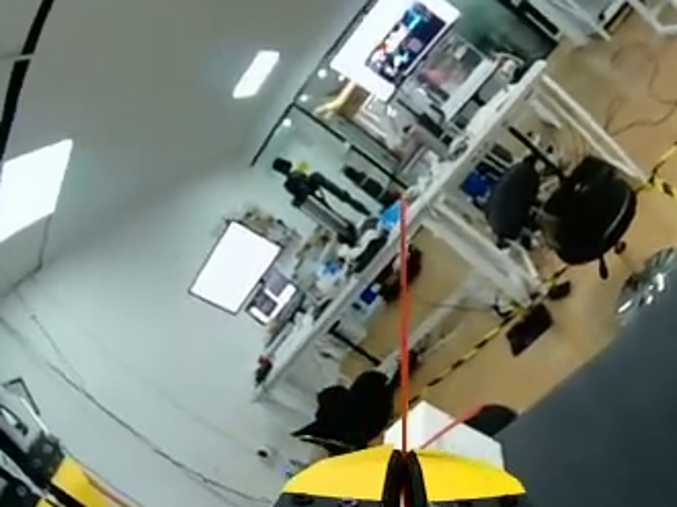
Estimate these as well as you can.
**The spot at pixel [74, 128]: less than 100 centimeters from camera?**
No.

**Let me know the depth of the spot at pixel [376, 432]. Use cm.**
183.1

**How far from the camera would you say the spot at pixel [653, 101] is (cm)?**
186.8

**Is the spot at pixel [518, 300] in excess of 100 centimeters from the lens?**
Yes.

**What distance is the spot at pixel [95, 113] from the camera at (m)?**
2.471

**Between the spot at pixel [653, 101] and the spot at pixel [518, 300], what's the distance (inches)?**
56.4

